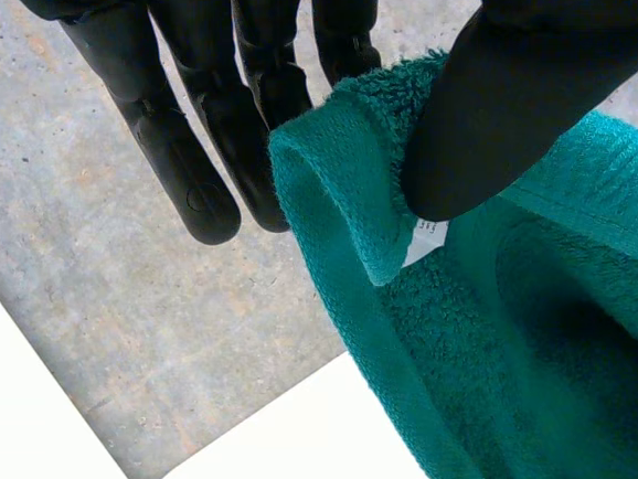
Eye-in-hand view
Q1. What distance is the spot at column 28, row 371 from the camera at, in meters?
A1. 0.543 m

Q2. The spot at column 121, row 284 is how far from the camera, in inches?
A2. 24.0 in

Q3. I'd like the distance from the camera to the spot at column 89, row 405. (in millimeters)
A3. 605 mm

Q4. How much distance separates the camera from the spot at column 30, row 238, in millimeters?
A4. 587 mm

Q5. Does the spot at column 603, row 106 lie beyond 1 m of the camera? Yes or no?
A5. no

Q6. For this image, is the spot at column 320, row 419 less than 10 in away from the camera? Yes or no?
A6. no

